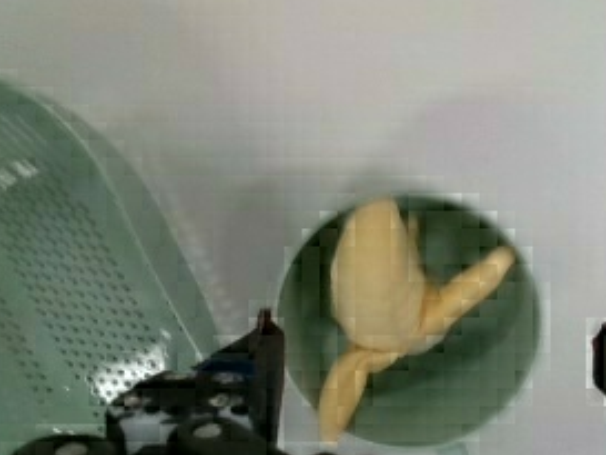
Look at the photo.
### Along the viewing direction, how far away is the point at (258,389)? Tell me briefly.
From where the picture was taken, the point at (258,389) is about 12.1 cm away.

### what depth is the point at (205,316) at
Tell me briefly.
The point at (205,316) lies at roughly 36.4 cm from the camera.

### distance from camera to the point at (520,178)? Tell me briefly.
The point at (520,178) has a depth from the camera of 35.0 cm.

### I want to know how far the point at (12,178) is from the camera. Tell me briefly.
The point at (12,178) is at a depth of 35.0 cm.

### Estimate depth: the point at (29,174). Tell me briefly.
Along the camera's viewing axis, the point at (29,174) is 35.0 cm out.

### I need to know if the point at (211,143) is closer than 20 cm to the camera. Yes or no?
no

